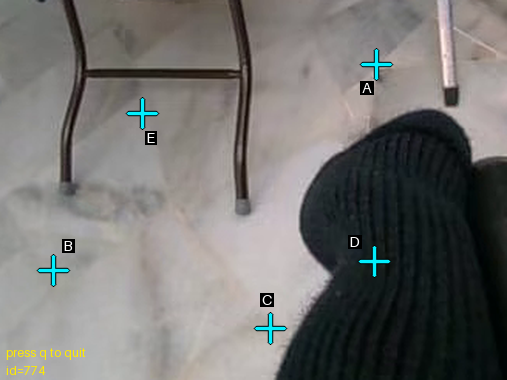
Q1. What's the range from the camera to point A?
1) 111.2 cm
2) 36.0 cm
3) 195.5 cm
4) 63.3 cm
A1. 1)

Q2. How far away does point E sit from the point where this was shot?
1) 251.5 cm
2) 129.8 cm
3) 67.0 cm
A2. 2)

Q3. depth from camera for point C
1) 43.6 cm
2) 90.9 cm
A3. 2)

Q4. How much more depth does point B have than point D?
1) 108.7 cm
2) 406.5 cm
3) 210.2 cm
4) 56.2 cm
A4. 1)

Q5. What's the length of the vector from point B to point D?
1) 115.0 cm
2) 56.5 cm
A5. 1)

